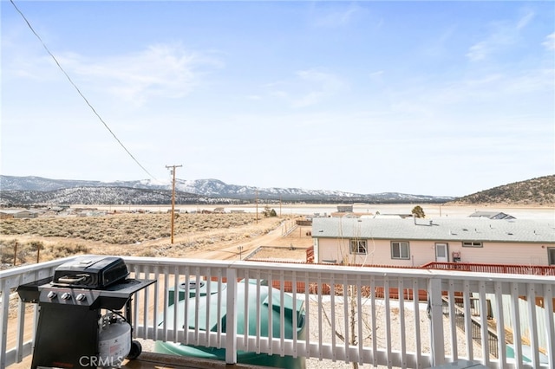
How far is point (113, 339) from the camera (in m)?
1.719
